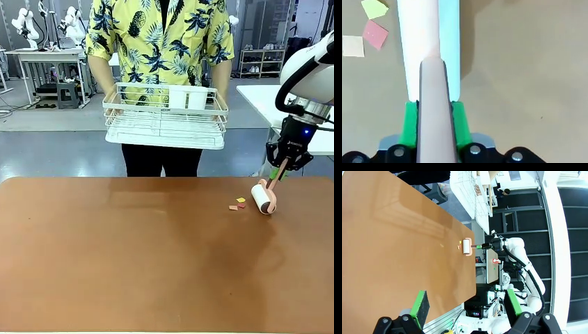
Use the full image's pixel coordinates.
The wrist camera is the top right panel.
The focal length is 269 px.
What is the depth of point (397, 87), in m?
0.296
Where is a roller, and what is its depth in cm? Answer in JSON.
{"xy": [429, 41], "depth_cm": 19.1}
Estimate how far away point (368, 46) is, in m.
0.278
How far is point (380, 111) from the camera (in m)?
0.321
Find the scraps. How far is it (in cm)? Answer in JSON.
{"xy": [369, 29], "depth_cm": 26.8}
